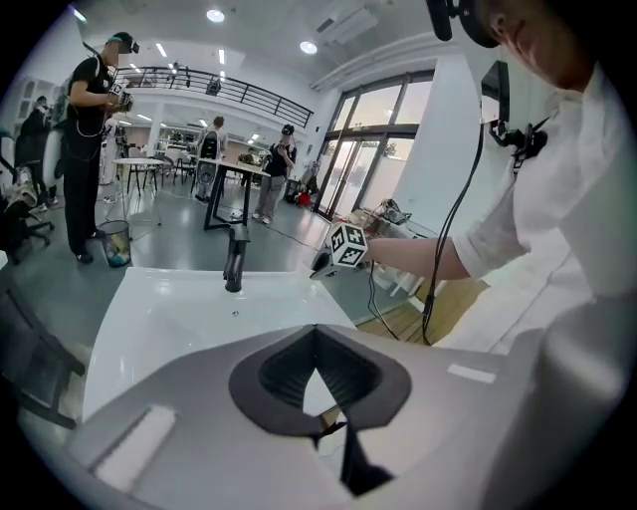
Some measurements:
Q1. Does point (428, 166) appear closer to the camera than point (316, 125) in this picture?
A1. yes

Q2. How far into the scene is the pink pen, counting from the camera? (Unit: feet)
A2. no pink pen in view

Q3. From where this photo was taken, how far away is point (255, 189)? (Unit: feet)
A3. around 11.5 ft

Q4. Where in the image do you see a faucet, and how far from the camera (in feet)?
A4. (236, 257), 1.0 ft

